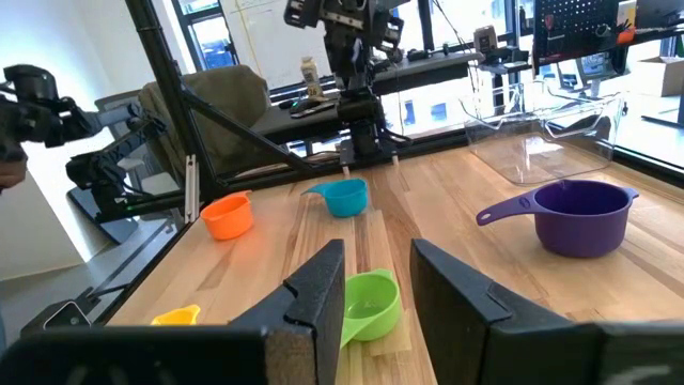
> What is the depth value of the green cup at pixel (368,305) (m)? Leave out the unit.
0.345
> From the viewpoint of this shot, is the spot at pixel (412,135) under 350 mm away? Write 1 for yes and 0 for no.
0
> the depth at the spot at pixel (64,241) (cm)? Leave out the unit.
262.1
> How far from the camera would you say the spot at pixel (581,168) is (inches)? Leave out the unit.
21.0
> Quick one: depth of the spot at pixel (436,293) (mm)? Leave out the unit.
83
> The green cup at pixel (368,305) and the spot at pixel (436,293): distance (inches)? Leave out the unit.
10.9
